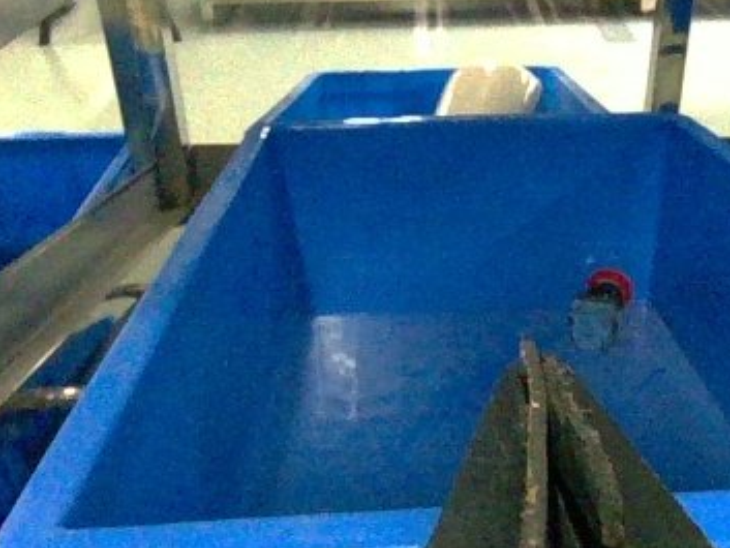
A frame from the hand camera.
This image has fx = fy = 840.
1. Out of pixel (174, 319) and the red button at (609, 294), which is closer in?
Pixel (174, 319) is nearer.
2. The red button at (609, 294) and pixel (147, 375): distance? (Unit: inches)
roughly 17.6 inches
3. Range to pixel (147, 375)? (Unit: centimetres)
Roughly 34.2 centimetres.
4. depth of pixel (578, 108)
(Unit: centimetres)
86.9 centimetres from the camera.
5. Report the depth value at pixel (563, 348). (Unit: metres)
It's about 0.665 metres away.
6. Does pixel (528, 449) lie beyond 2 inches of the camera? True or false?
True
